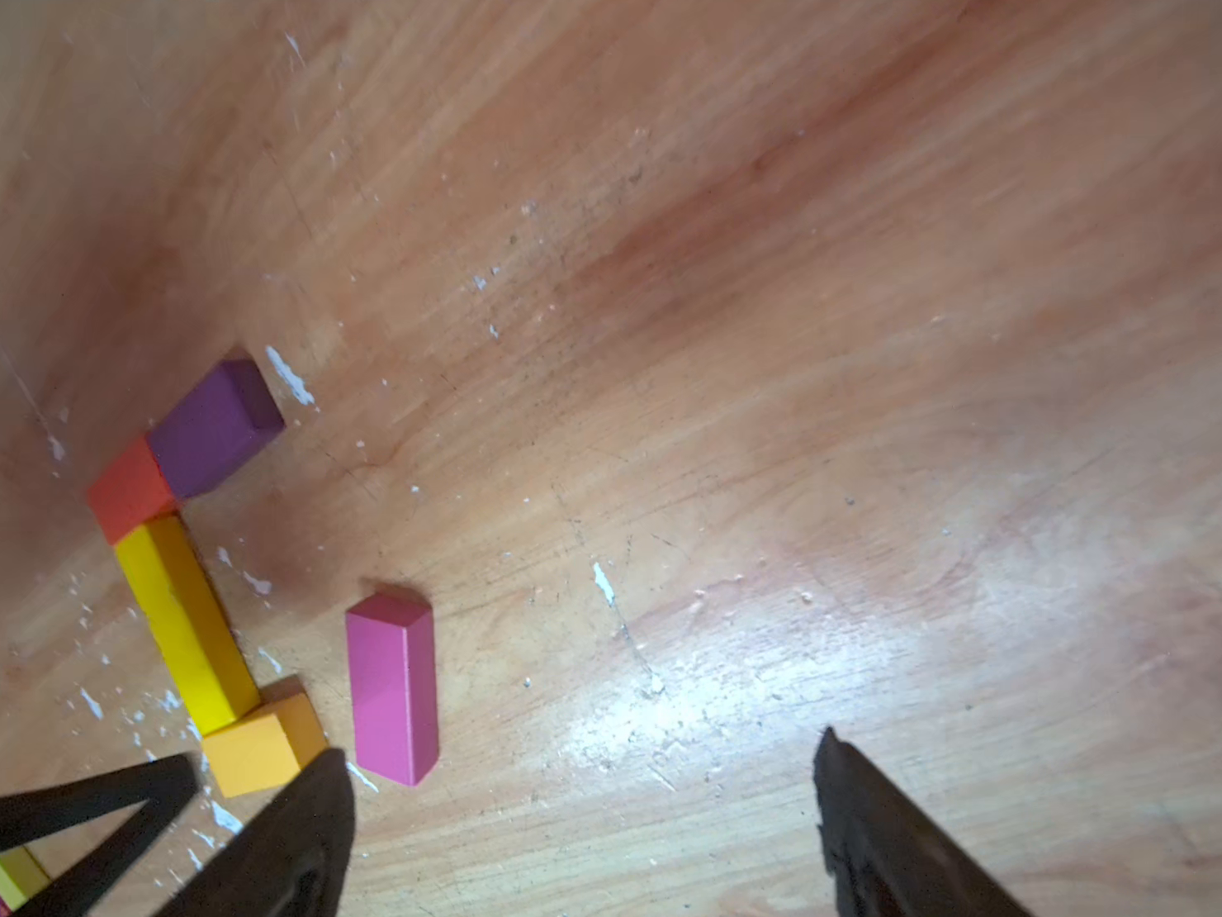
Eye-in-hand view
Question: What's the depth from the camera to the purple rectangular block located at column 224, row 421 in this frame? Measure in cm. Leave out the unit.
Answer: 21.0

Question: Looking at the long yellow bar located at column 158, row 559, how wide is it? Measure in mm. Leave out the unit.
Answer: 33

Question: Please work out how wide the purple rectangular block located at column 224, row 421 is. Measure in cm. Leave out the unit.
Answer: 3.3

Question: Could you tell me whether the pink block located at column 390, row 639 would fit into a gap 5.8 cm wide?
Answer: yes

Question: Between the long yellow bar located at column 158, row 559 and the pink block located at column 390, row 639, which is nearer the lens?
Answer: pink block

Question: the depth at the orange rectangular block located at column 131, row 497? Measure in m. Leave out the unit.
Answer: 0.243

